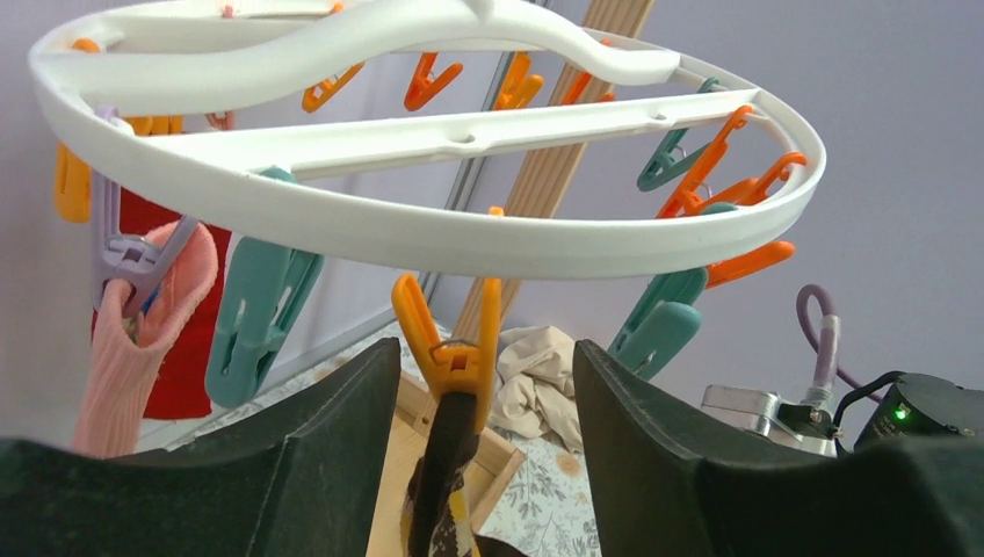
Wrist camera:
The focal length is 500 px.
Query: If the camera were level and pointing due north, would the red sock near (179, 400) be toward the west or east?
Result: west
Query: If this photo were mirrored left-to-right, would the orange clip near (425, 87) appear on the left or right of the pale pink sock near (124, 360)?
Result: left
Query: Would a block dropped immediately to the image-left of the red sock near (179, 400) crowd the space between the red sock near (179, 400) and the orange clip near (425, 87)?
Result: no
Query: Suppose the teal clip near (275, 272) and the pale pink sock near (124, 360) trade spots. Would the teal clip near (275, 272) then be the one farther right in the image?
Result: no
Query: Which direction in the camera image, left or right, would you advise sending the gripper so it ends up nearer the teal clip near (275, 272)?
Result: left
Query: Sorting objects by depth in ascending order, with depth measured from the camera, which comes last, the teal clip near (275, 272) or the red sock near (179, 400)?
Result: the red sock
